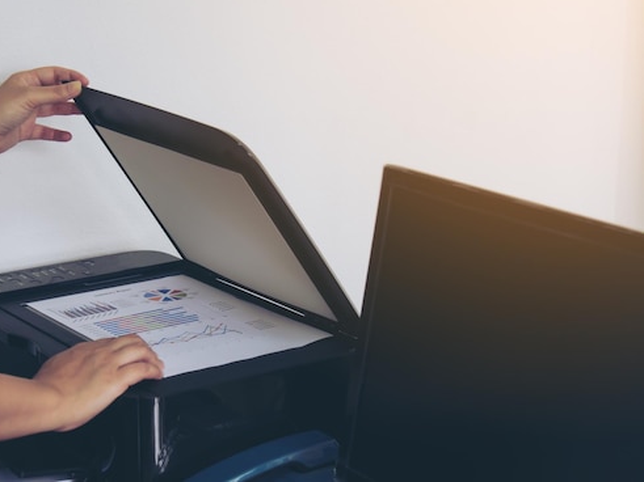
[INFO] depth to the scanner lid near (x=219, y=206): 6ft
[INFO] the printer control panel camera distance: 6ft
